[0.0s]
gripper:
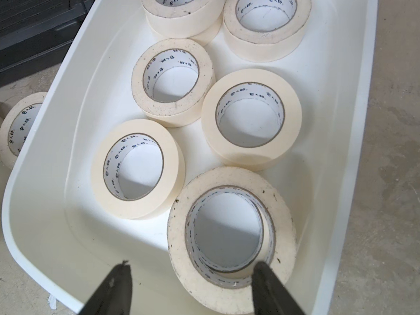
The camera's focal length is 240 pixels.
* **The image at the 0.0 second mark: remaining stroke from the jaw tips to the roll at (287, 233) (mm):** 89
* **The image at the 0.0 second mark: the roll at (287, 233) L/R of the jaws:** right
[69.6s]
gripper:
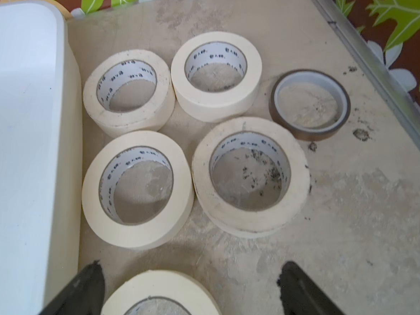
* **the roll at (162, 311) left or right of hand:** left
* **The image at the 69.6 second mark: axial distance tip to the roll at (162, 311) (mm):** 76
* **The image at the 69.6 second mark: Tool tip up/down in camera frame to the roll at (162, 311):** down
